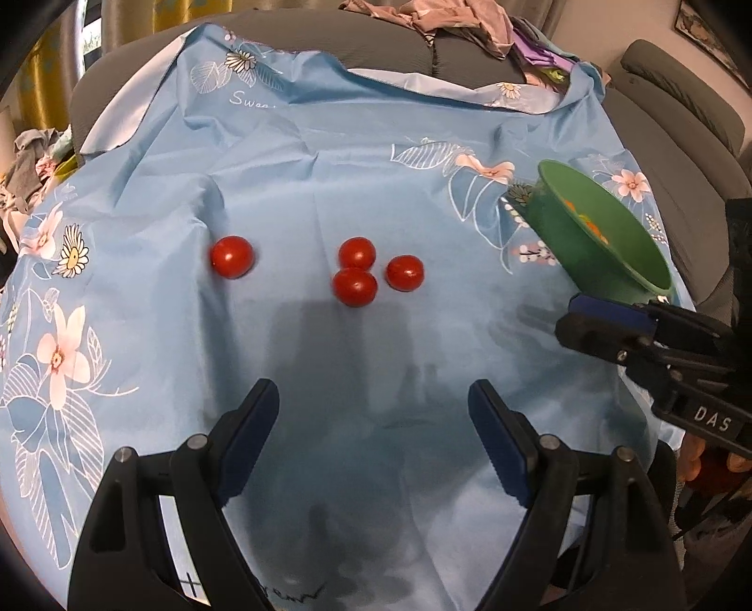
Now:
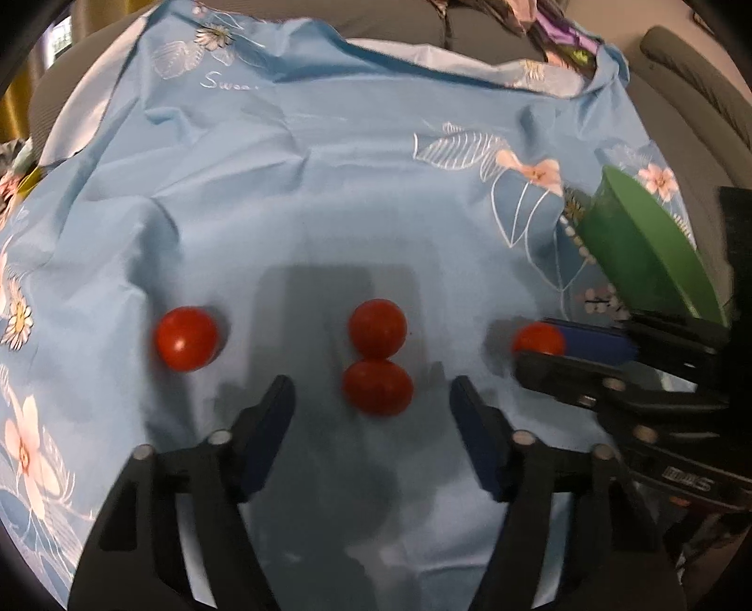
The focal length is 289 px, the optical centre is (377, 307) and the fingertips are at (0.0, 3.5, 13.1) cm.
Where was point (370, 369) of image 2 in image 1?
[350, 273]
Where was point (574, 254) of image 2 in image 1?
[510, 222]
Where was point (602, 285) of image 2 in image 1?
[533, 242]
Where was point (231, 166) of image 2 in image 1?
[261, 160]
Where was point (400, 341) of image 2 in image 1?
[371, 262]
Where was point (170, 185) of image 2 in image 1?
[218, 169]
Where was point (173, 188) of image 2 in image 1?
[221, 171]
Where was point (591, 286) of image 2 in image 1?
[525, 244]
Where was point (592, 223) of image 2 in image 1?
[533, 202]
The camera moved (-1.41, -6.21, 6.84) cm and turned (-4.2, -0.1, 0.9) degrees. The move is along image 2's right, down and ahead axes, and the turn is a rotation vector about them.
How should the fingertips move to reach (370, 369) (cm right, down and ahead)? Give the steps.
In image 1: (350, 273)
Lens distortion: small
Without the rotation = (350, 273) rotated by (4.2, 0.1, -0.9) degrees = (350, 252)
Shift in y = 252 − 369 = -117 px
Pixels from centre = 252 − 307 = -55 px
Depth = (focal length × move down − pixels from centre × move ahead) / shift = (289 × (-6.21) − (-55) × 6.84) / (-117) = (-1794.69 − (-376.2)) / (-117) = -1418.49 / (-117) = 12.1 cm
Right of the camera = (x − centre x) × depth / focal length = (370 − 377) × 12.1 / 289 = -0.3 cm
Down from the camera = (y − centre y) × depth / focal length = (369 − 307) × 12.1 / 289 = 2.6 cm
Offset = (right, down, depth) − fingertips = (-0.3, 2.6, 12.1) − (0.0, 3.5, 13.1) = (-0.3, -0.9, -1.0) cm
Would closing now pinch that exact spot? maybe
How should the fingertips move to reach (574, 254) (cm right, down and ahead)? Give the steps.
In image 1: (510, 222)
Lens distortion: too large to triangulate
Depth by eye ≈ 17.1 cm
Right of the camera ≈ 14.3 cm
Down from the camera ≈ -3.8 cm
Offset = (right, down, depth) − fingertips = (14.3, -3.8, 17.1) − (0.0, 3.5, 13.1) = (14.3, -7.3, 4.0) cm
Would closing now pinch that exact spot? no
